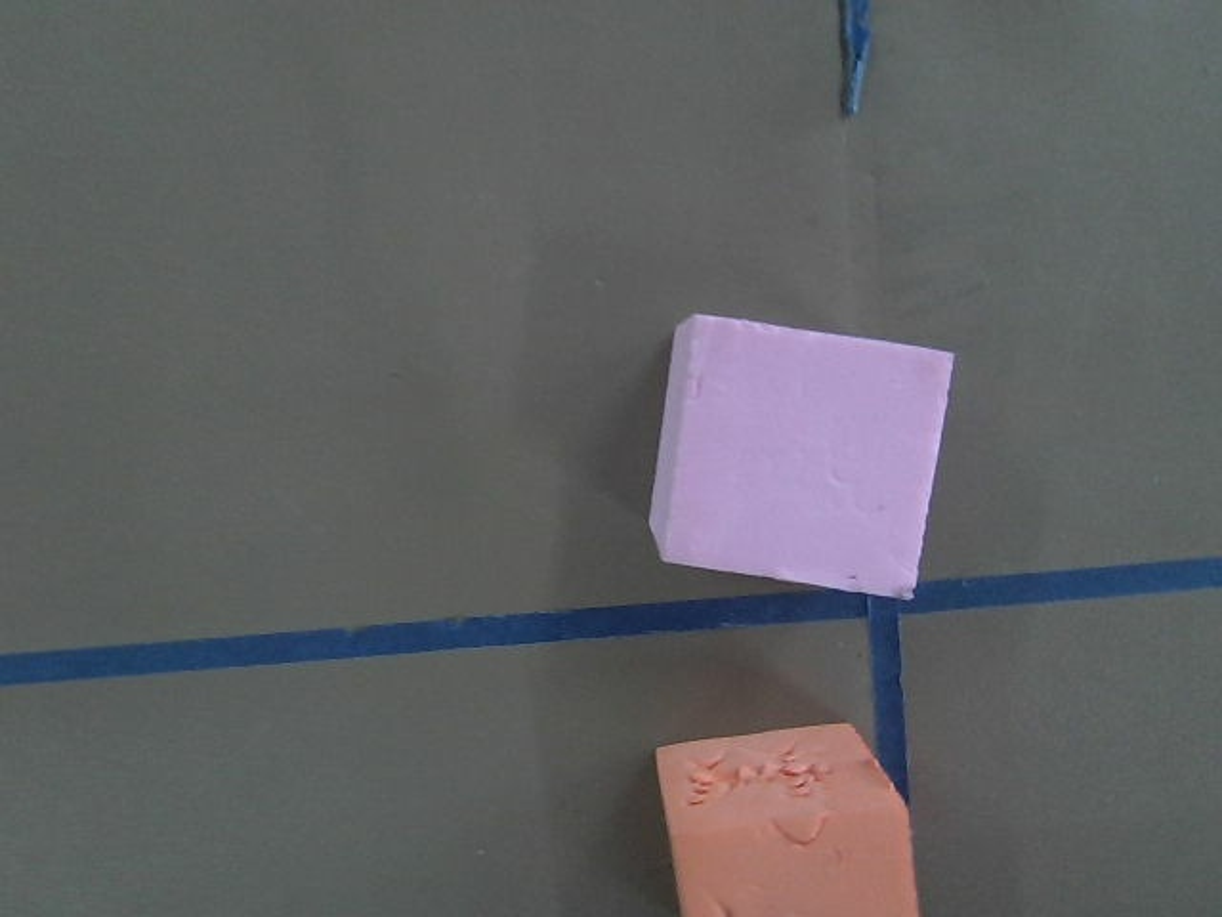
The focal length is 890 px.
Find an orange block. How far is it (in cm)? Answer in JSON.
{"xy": [787, 820], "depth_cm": 22.0}
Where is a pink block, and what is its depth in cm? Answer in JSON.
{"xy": [799, 434], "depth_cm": 20.9}
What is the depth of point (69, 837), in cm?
27.5
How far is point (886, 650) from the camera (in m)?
0.275
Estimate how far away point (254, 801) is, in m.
0.274
